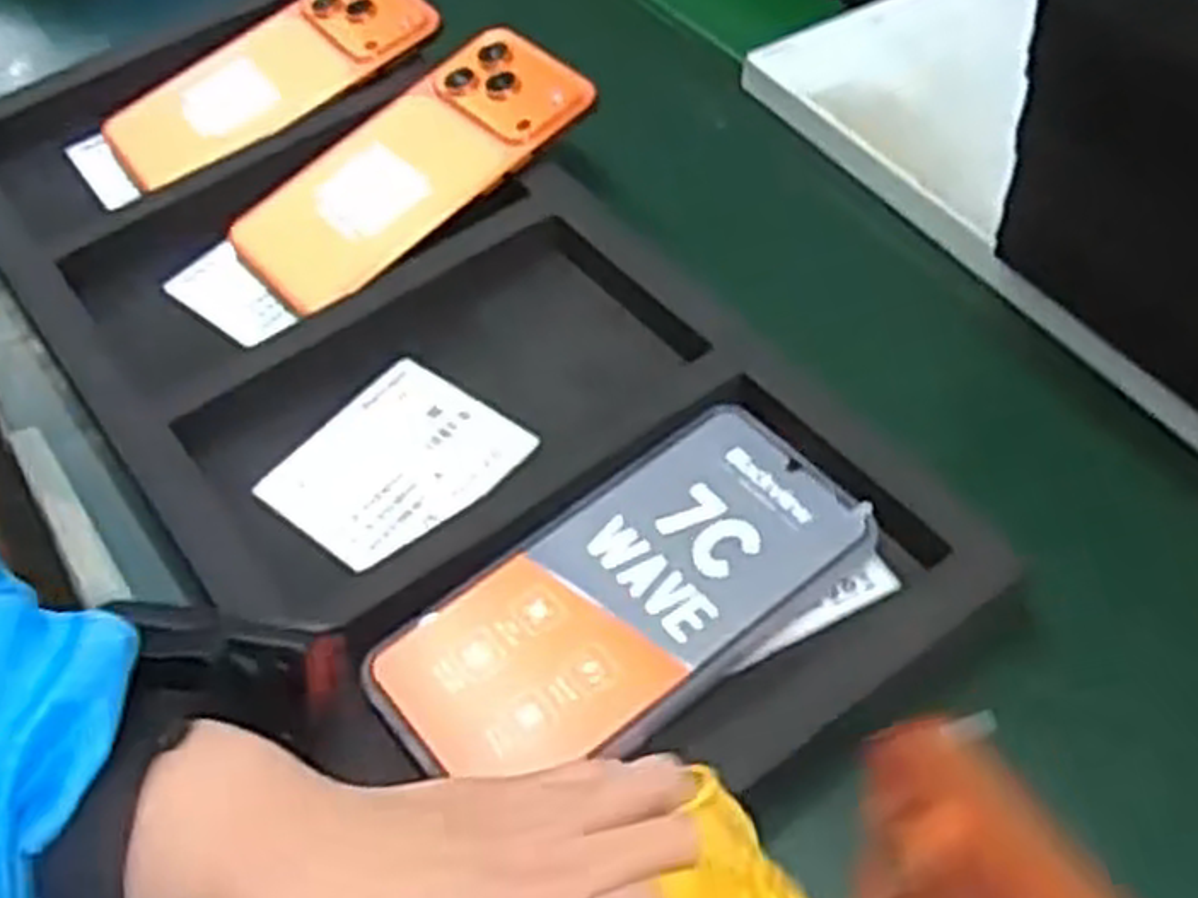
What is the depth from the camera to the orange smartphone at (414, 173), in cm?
54.5
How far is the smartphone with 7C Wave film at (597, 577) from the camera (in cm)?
40.5
